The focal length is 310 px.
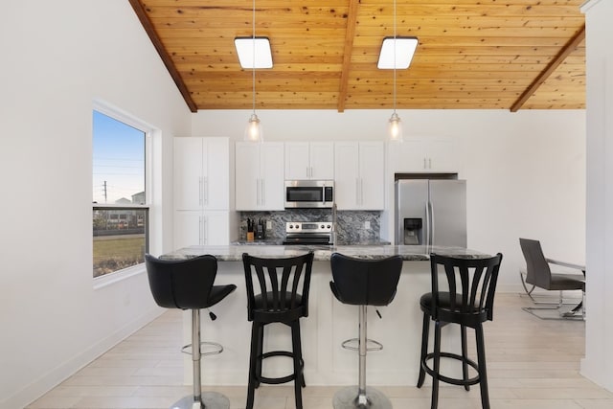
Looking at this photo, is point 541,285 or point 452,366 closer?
point 452,366

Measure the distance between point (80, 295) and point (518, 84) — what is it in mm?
5876

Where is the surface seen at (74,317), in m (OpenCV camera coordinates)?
(-1.92, 0.93, 2.59)

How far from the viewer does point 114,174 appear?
3.46 m

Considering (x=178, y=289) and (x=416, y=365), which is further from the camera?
(x=416, y=365)

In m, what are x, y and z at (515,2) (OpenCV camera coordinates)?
(2.30, -2.23, 3.45)

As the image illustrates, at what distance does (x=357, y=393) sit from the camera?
2225 millimetres

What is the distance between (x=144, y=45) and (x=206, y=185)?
181 cm

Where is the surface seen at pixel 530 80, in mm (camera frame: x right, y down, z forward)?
(3195, -1765, 4477)

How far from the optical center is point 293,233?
15.1 ft

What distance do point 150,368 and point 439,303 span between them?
2.42 m

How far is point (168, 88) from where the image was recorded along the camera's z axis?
4262mm

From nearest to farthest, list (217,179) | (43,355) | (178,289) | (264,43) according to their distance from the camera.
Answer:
(178,289) < (43,355) < (264,43) < (217,179)

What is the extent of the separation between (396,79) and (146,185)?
3.69 metres

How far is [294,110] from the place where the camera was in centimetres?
499

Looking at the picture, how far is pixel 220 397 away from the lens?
2.22 meters

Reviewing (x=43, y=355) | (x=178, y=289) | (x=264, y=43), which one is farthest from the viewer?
(x=264, y=43)

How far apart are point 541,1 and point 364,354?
13.6ft

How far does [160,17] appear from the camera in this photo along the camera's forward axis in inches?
143

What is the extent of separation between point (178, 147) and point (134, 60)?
121 centimetres

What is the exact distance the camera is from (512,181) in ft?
16.3

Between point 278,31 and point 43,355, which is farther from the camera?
point 278,31

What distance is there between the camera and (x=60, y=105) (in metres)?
2.49
